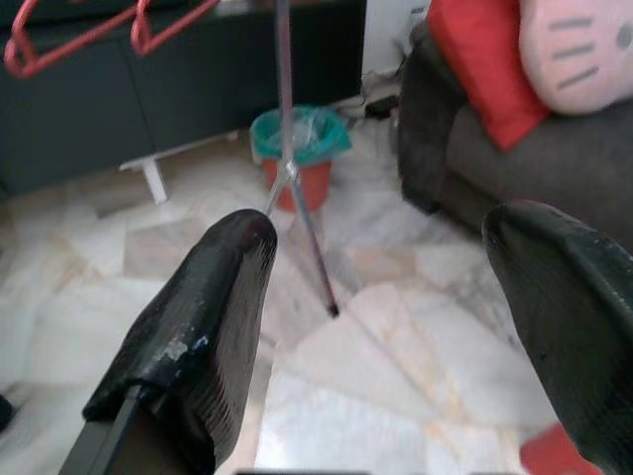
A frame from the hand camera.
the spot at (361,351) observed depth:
89cm
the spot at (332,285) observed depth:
102cm
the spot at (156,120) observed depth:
102cm
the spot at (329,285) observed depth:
93cm
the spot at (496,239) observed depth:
9cm
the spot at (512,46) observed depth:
80cm
